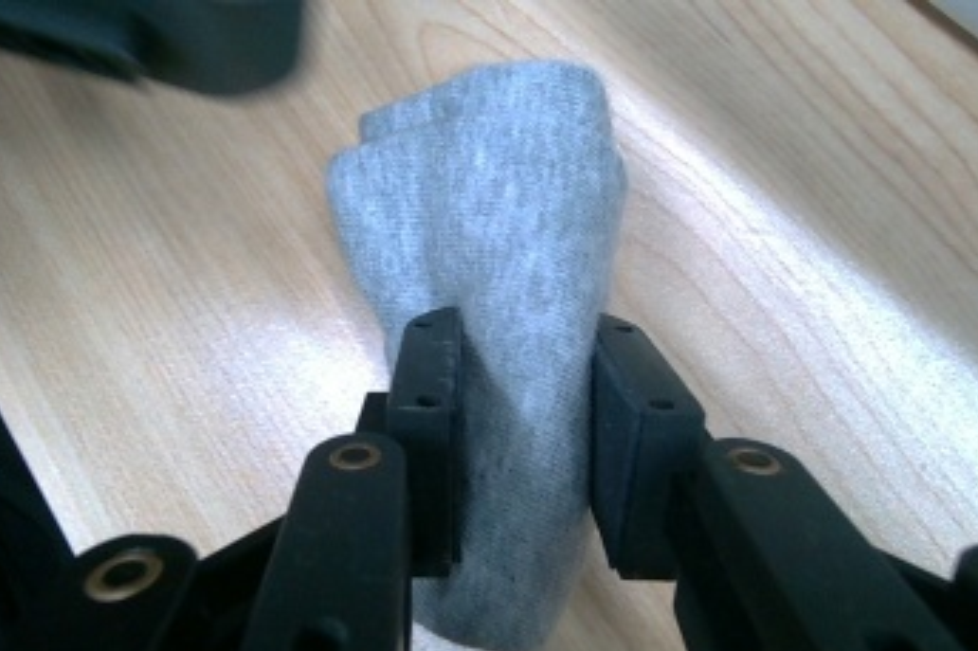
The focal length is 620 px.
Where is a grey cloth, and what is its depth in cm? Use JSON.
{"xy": [476, 191], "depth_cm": 8.8}
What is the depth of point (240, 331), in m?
0.140
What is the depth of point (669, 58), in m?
0.127
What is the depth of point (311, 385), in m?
0.135
